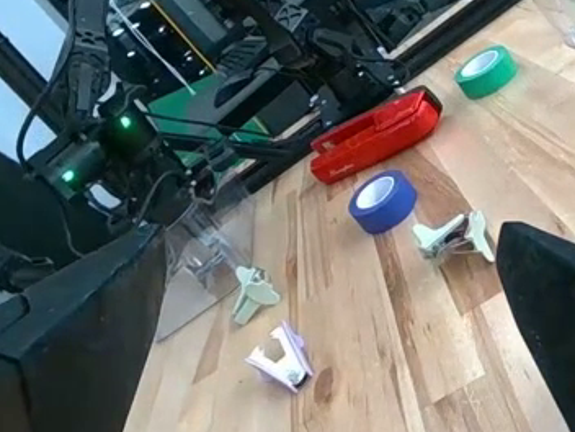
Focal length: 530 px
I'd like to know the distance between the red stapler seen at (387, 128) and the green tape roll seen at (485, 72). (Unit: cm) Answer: The distance of the red stapler seen at (387, 128) from the green tape roll seen at (485, 72) is about 11.6 centimetres.
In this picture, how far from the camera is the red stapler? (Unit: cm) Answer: The camera sees the red stapler at a depth of 58.5 centimetres.
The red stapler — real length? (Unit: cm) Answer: The length of the red stapler is about 17.2 centimetres.
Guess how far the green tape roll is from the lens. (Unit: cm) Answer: The depth of the green tape roll is 54.9 centimetres.
